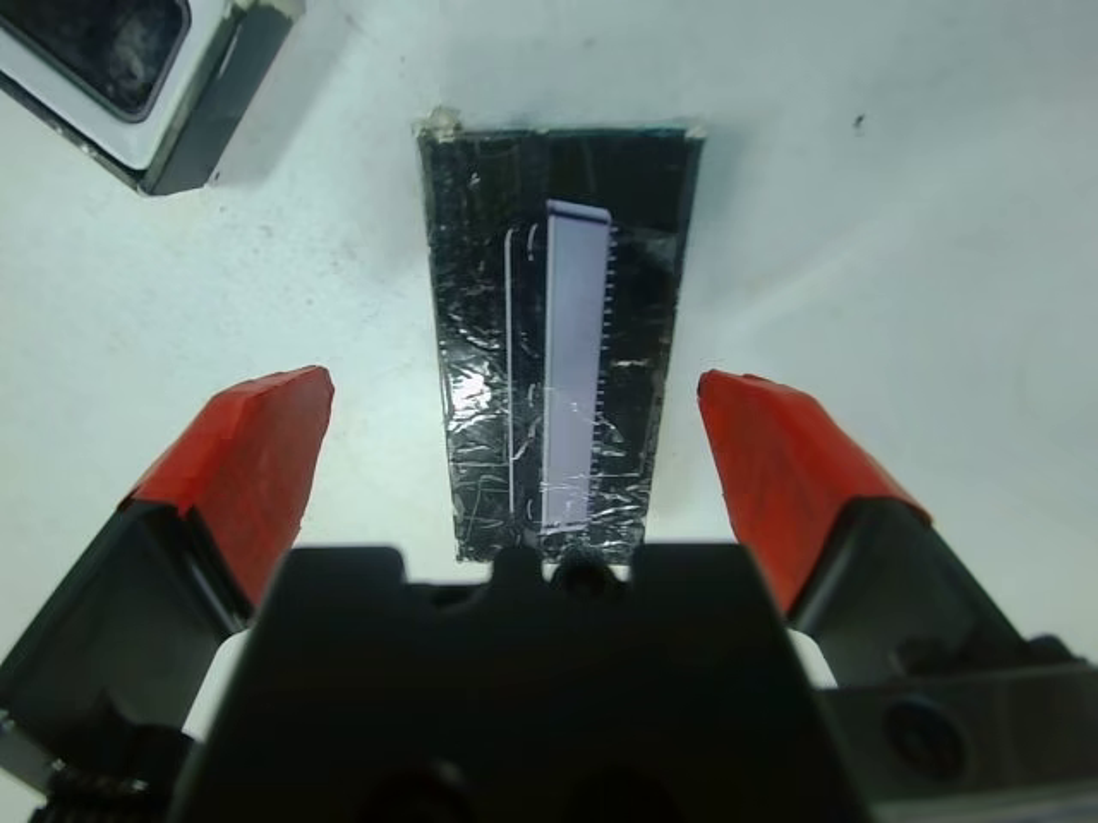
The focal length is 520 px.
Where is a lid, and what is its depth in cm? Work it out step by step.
Location: (558, 335)
Opposite edges: (437, 334), (670, 347)
Span in pixels = √((670 − 437)² + (347 − 334)²) = 233 px
Physical span ≈ 5.8 cm
Depth = focal length × physical span / span in pixels = 520 × 5.8 / 233 = 12.9 cm
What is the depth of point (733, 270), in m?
0.14
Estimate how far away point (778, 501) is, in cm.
9.0
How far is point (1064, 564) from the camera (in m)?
0.18
